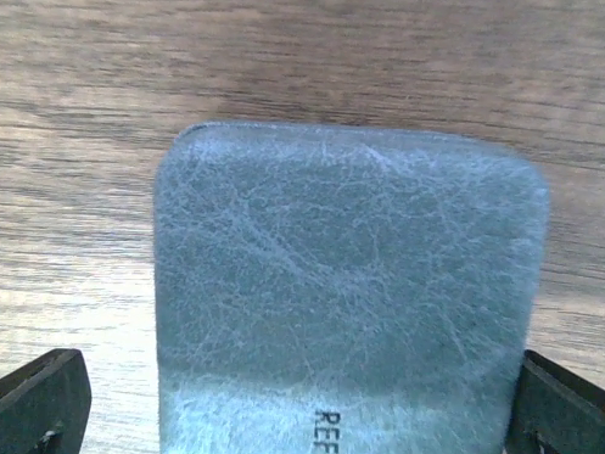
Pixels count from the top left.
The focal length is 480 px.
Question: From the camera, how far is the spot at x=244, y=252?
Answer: The camera is 3.1 inches from the spot at x=244, y=252.

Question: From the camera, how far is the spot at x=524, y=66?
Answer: The camera is 4.0 inches from the spot at x=524, y=66.

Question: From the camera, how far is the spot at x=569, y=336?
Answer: The camera is 4.7 inches from the spot at x=569, y=336.

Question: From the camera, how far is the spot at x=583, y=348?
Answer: The camera is 4.8 inches from the spot at x=583, y=348.

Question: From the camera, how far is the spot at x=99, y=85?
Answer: The camera is 4.2 inches from the spot at x=99, y=85.

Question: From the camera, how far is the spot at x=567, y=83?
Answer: The camera is 4.0 inches from the spot at x=567, y=83.

